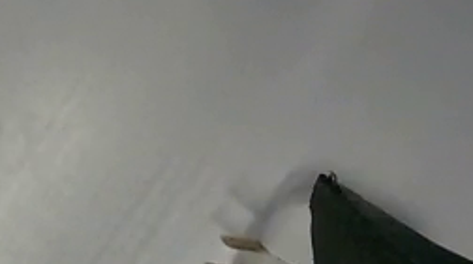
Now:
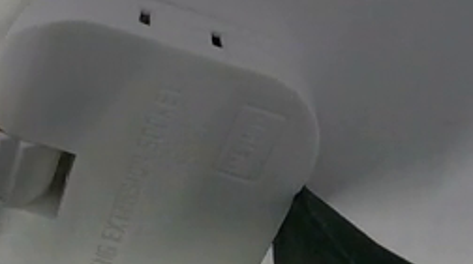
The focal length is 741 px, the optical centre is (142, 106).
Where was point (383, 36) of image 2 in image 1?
hidden
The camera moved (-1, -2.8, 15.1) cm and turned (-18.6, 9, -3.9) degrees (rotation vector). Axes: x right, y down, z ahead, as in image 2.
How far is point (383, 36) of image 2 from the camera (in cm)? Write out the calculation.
Match in image 1: hidden, so can't triangulate
Depth by eye ≈ 13.1 cm
